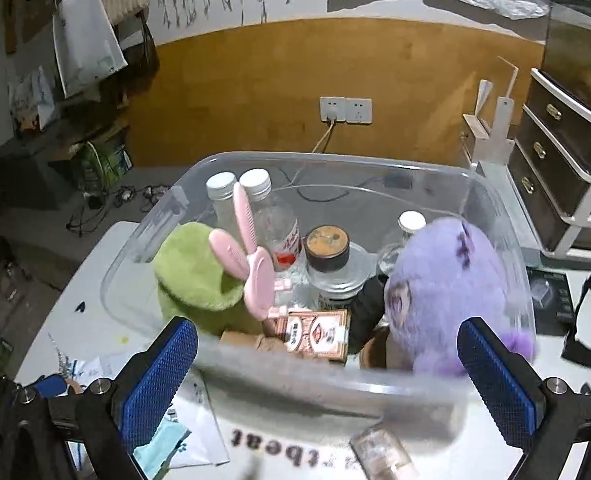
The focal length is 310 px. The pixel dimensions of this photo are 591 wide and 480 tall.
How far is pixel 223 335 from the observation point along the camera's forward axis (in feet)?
0.96

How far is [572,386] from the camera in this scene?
0.27 m

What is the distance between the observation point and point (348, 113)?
92.6 centimetres

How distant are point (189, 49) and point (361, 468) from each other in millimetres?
1215

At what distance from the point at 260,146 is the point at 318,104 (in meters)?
0.28

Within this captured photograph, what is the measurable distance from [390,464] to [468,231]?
0.25 m

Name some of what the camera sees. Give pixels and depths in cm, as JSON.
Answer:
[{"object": "patterned card box", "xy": [319, 330], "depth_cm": 34.1}, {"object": "pink comb", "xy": [260, 282], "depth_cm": 29.4}, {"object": "dark-lidded jar", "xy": [326, 245], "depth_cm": 36.9}]

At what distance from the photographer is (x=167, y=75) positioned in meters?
0.99

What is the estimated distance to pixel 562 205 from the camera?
38.9cm

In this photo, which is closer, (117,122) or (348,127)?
(348,127)

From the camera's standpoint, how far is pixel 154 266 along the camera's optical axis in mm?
280

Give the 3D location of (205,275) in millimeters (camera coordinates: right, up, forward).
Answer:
(-83, -32, 273)

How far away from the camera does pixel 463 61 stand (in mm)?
688

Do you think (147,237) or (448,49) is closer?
(147,237)

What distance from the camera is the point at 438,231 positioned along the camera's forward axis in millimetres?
222

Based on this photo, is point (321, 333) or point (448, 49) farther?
point (448, 49)

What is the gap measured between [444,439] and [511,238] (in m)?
0.25

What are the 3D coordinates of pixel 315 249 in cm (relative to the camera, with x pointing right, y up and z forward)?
(2.4, -1.2, 36.6)
